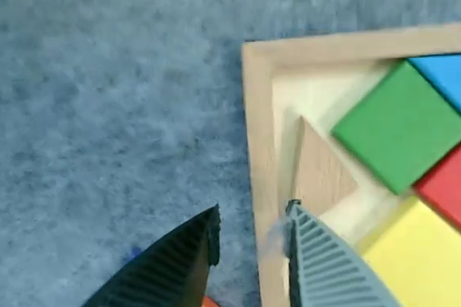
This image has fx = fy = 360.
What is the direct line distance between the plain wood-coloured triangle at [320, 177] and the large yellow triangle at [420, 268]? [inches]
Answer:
Approx. 2.0 inches.
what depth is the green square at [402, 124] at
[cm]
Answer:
Approx. 13.1 centimeters.
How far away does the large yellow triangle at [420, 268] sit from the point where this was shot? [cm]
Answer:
Approx. 14.0 centimeters.
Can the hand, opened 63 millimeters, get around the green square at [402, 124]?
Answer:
Yes.
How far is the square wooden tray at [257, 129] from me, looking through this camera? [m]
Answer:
Approx. 0.136 meters.
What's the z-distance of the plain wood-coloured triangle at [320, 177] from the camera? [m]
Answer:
Approx. 0.143 meters.
